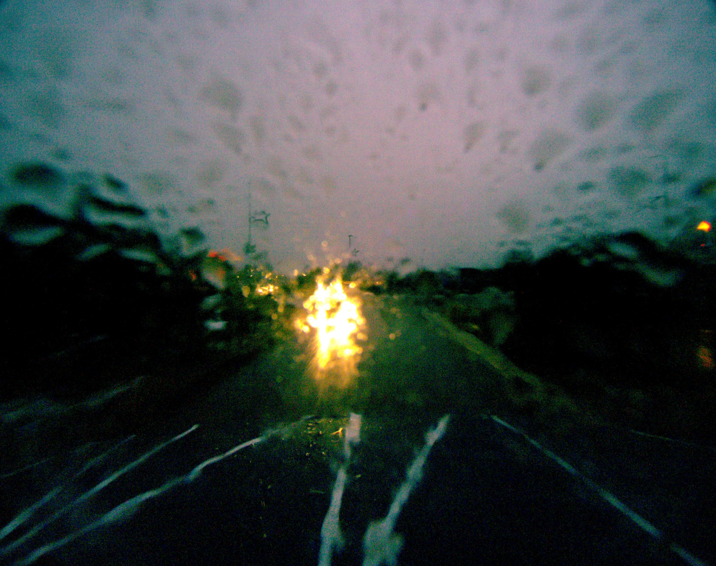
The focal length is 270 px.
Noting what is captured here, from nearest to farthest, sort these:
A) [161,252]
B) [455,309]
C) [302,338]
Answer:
[302,338] < [455,309] < [161,252]

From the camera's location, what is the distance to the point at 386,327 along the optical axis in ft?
29.6

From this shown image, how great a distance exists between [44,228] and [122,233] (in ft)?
8.05

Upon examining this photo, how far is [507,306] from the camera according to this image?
4.52 m

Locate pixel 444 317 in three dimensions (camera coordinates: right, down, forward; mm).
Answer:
(3300, 1289, 10185)

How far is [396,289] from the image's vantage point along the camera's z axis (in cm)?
2281

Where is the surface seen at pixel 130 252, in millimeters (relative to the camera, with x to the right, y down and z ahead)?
(-11771, -1539, 13906)

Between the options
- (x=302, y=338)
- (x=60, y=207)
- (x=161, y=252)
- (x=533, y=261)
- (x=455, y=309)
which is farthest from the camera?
(x=161, y=252)

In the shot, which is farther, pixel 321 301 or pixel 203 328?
pixel 321 301

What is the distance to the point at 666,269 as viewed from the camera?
51.6 feet

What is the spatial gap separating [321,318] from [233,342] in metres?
9.64

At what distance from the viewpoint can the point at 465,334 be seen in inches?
278

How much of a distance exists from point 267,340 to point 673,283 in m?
23.3

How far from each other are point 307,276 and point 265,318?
57.7m

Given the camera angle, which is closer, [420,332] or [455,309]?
[420,332]

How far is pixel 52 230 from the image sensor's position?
11125 mm

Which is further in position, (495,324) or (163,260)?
(163,260)

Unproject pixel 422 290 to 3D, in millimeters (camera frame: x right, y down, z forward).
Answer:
(5333, 608, 22287)

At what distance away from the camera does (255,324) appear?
9.82 meters

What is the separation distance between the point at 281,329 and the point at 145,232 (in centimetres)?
1118

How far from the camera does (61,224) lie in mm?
12260

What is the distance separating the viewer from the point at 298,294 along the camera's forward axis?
125ft

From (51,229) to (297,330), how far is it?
11555 mm
